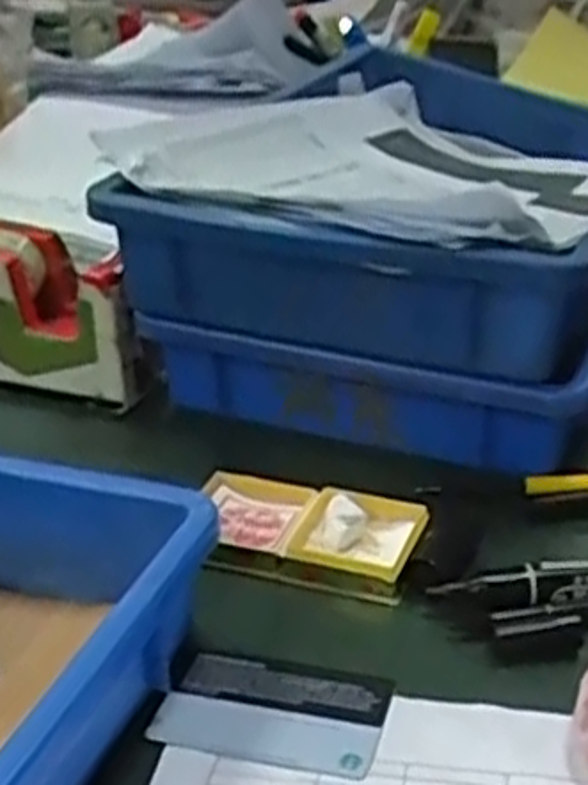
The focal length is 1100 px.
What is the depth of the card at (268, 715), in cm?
42.5
